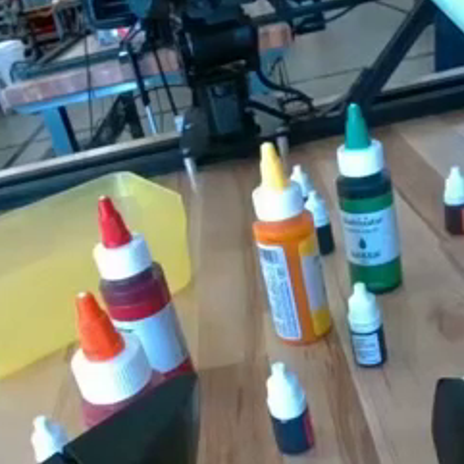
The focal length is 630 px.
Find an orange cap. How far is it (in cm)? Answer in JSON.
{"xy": [103, 343], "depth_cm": 23.2}
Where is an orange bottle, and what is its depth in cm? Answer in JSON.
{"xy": [287, 239], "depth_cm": 34.8}
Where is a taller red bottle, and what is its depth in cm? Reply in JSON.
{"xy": [137, 301], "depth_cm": 30.7}
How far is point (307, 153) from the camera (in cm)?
69.5
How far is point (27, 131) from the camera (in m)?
4.065
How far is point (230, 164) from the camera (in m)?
0.711
